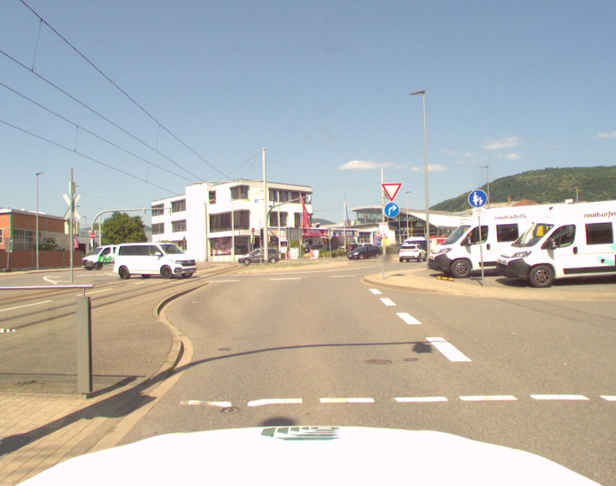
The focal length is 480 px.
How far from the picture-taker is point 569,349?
22.2 ft

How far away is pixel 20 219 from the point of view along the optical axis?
4559 centimetres

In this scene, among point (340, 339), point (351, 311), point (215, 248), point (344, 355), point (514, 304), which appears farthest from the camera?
point (215, 248)

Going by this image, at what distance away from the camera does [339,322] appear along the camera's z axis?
31.1 ft

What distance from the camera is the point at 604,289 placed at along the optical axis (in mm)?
14717

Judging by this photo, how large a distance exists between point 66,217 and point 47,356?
1798 centimetres

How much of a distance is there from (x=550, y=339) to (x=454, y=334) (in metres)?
1.43

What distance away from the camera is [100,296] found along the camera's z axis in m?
15.2

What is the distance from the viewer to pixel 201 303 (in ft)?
43.9

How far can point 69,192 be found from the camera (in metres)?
22.5

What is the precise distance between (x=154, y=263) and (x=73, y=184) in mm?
5496

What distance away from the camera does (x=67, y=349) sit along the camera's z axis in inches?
271

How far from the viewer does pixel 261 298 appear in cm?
1464

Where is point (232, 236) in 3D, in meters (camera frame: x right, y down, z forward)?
(-11.09, -0.93, 68.67)

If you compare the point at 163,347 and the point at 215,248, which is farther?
the point at 215,248

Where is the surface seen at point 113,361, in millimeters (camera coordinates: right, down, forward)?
(-2543, 1538, 6113)

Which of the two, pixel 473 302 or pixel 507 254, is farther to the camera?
pixel 507 254

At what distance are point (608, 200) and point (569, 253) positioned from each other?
248 cm

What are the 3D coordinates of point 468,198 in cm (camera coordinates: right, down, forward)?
(539, -148, 1627)

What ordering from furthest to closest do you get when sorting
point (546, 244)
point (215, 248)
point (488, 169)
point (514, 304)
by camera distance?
point (215, 248)
point (488, 169)
point (546, 244)
point (514, 304)

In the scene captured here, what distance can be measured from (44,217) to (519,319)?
5145 centimetres

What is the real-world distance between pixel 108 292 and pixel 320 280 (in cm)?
881
